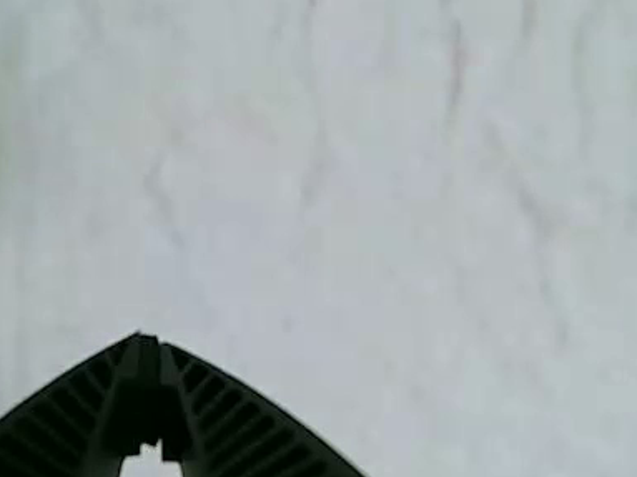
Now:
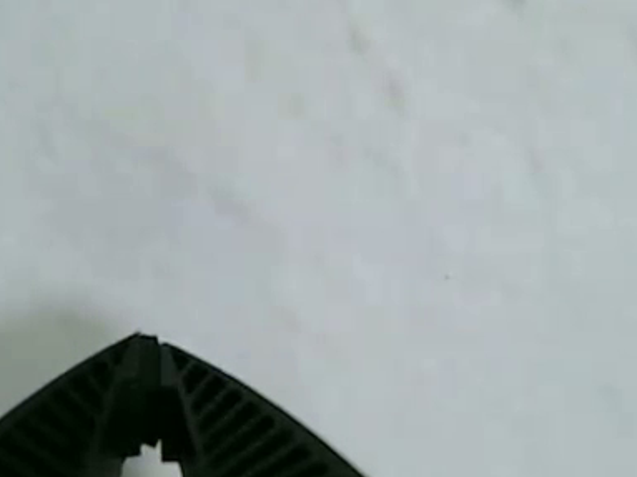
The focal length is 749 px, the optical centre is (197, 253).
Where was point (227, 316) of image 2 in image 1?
[398, 468]
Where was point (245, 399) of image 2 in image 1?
on the gripper
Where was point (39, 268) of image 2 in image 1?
hidden
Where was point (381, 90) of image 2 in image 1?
[553, 328]
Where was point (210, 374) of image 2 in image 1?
on the gripper
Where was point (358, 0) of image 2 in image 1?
[554, 255]
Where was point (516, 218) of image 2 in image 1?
[622, 434]
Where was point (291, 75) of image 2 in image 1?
[487, 305]
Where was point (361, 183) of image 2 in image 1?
[519, 393]
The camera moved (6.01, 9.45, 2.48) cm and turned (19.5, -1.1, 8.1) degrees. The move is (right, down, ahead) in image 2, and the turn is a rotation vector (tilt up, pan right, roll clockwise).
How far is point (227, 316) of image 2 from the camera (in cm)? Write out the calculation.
Match in image 1: (398, 468)
Lens distortion: small
Without the rotation = (398, 468) rotated by (-19.5, 1.1, -8.1) degrees = (503, 749)
Disparity in y = 749 - 316 = 433 px
Pixels from centre = 749 - 253 = 496 px
Depth = (focal length * move down - pixels from centre * move ahead) / disparity = (749 * 9.45 - 496 * 2.48) / 433 = (7078.05 - 1230.08) / 433 = 5847.97 / 433 = 13.5 cm
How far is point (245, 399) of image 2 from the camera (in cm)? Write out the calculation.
Match in image 1: it moves with the camera, so can't triangulate
Estimated depth ≈ 11.0 cm
